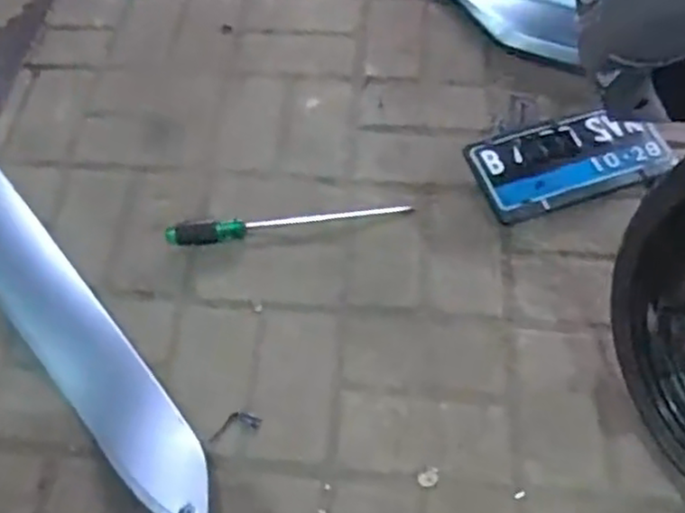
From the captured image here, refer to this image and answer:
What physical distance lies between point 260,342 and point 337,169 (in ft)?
1.04

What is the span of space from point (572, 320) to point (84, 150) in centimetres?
76.9

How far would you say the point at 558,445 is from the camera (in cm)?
79.7

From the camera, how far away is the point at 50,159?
3.587 feet

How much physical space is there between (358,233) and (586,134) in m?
0.36

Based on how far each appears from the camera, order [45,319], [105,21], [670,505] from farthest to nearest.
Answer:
1. [105,21]
2. [45,319]
3. [670,505]

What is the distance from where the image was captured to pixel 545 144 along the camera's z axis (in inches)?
40.74

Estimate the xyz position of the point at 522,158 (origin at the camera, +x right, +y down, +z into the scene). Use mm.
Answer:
(253, -138, 1020)

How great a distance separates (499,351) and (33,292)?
61.4 centimetres

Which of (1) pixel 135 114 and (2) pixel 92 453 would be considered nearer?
(2) pixel 92 453

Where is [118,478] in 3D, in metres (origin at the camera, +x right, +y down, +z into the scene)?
(-0.250, 0.248, 0.769)

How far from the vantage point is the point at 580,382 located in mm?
861

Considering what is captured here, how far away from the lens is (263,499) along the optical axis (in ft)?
2.56

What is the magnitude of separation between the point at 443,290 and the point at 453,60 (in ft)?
1.48

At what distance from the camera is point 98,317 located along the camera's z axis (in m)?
0.91

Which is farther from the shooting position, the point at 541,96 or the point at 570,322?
the point at 541,96

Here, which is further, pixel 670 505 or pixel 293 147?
pixel 293 147

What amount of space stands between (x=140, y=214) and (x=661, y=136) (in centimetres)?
76.1

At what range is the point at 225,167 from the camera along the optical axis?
1.04 m

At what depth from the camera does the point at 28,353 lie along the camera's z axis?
0.87m

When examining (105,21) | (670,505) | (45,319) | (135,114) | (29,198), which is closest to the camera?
(670,505)

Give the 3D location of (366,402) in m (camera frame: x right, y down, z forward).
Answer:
(0.029, 0.179, 0.858)

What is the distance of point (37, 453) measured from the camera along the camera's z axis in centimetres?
80.8
